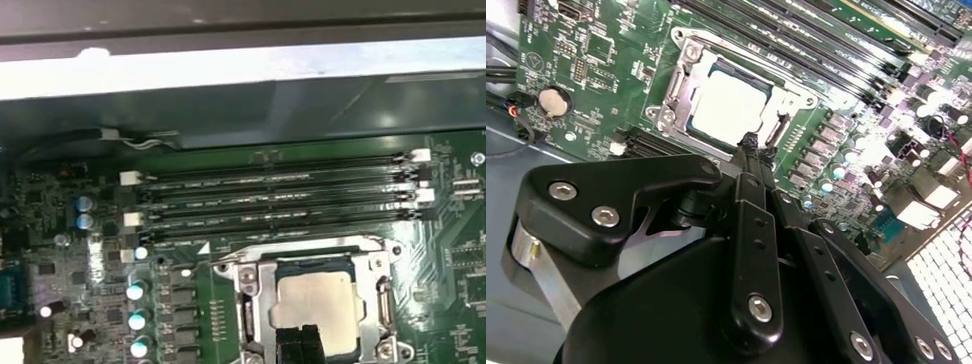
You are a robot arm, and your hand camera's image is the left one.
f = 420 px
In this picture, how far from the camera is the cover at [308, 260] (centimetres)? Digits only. 21.9
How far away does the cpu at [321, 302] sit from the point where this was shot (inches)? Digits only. 8.4
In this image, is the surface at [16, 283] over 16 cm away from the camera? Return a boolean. true
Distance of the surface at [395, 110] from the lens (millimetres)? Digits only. 168
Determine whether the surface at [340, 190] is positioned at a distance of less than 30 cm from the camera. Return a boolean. true
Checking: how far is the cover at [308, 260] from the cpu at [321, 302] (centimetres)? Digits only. 2.3
